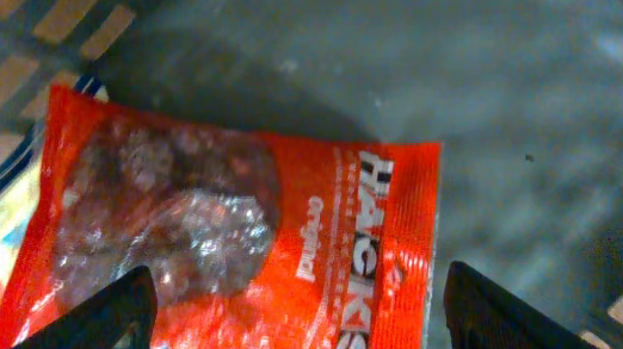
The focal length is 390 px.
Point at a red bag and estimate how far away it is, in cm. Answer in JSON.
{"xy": [276, 224], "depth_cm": 14.1}
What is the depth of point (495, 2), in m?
0.175
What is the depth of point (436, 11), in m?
0.176
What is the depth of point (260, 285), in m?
0.135
